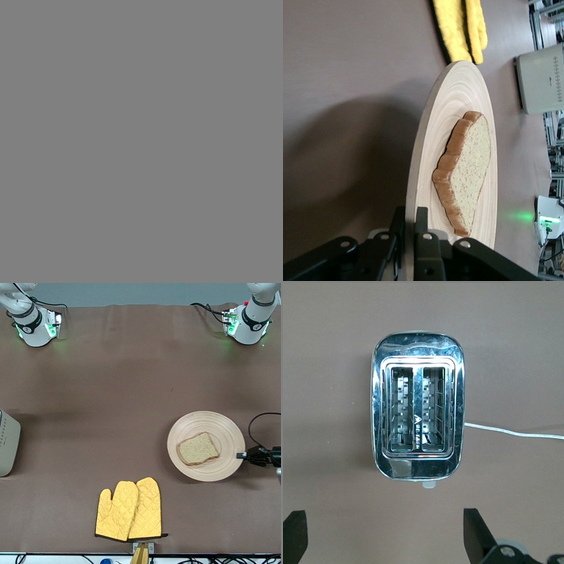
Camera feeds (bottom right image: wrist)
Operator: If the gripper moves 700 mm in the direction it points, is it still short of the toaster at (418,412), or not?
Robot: no
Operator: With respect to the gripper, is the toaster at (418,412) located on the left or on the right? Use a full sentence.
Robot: The side of the gripper that the toaster at (418,412) is on is the right.
